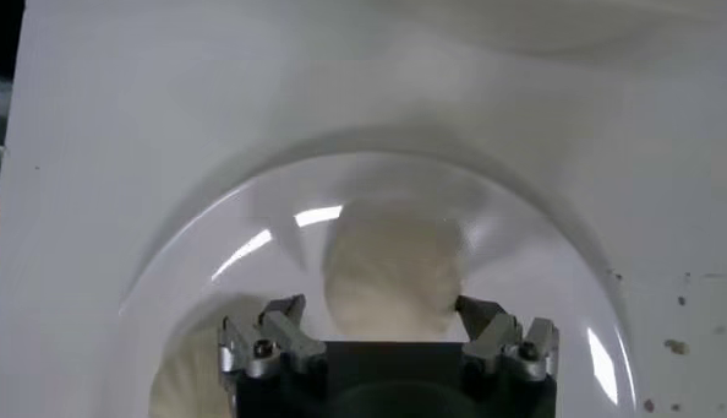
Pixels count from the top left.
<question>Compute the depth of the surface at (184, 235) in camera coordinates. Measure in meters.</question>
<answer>0.232 meters</answer>
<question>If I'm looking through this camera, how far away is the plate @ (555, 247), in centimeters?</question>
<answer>23.9 centimeters</answer>
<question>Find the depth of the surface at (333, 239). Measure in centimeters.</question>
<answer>24.5 centimeters</answer>
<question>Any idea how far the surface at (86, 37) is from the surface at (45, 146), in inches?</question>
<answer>2.9 inches</answer>
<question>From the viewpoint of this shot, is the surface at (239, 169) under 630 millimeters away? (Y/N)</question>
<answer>Y</answer>
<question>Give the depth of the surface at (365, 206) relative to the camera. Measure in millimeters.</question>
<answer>242 millimeters</answer>
